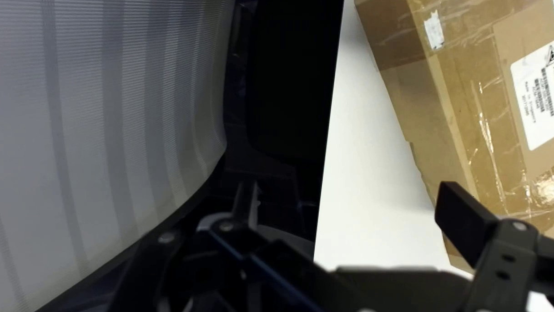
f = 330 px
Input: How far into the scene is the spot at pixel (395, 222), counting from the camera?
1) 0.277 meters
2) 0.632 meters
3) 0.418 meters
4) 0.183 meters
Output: 3
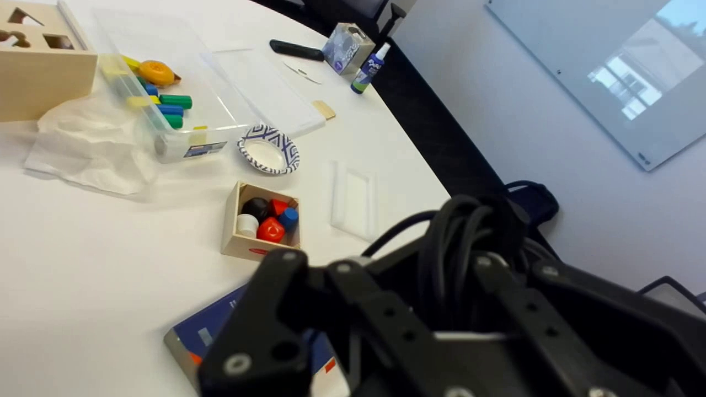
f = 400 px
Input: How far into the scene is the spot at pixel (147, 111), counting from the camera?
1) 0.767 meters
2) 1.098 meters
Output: 1
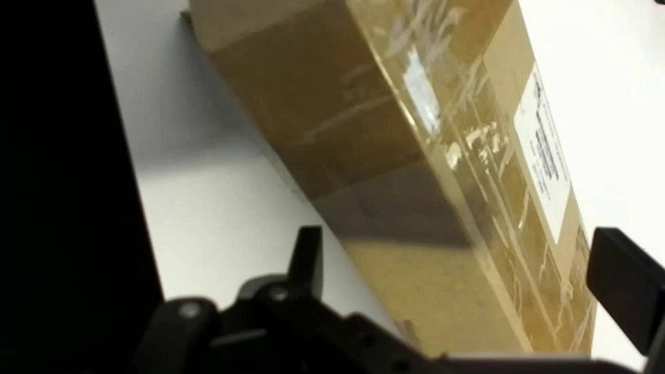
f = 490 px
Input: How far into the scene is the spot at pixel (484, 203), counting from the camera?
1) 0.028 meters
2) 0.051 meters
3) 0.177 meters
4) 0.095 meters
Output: 3
